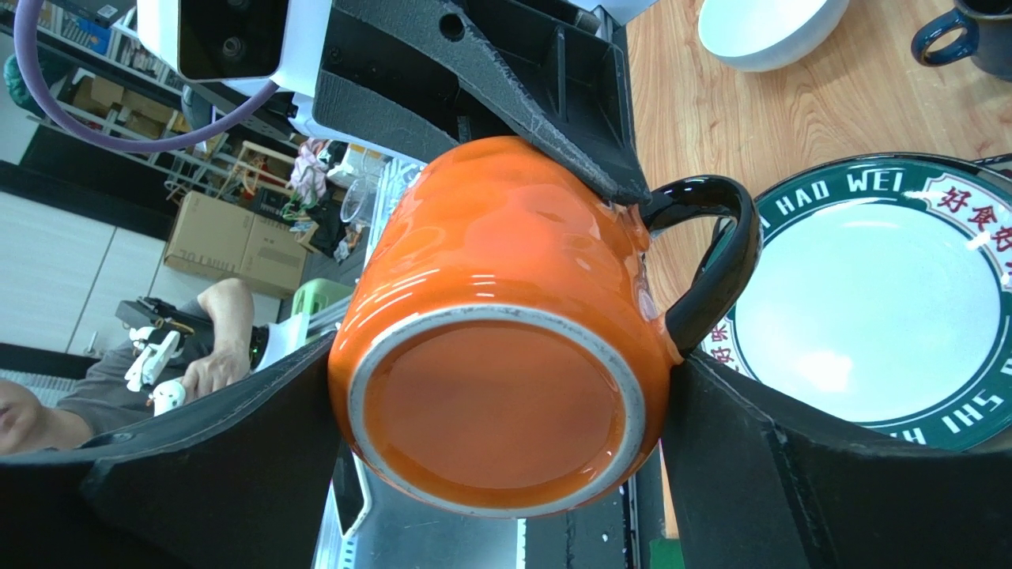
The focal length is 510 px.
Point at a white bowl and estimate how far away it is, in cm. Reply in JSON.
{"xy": [743, 32], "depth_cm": 46.2}
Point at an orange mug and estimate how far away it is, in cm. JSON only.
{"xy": [507, 350], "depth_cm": 10.8}
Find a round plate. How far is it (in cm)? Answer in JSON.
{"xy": [862, 326], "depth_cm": 33.0}
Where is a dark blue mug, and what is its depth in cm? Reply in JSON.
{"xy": [975, 44], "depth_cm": 31.1}
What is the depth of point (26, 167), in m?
3.403
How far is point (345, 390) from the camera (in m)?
0.116
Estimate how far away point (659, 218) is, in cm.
16.0
